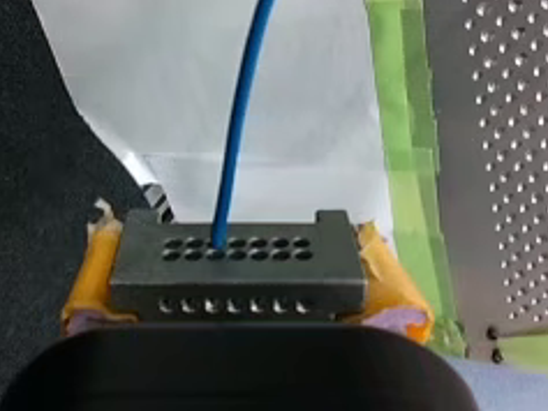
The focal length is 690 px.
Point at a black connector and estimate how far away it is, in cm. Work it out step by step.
Position in the image: (241, 262)
Endpoints: (114, 266), (359, 266)
Apparent size = 359 − 114 = 245 px
Actual size ≈ 4.0 cm
Depth = focal length × actual size ÷ apparent size = 690 × 4.0 ÷ 245 = 11.3 cm
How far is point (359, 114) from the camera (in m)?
0.567
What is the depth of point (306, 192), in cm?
64.3
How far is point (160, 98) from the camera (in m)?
0.667
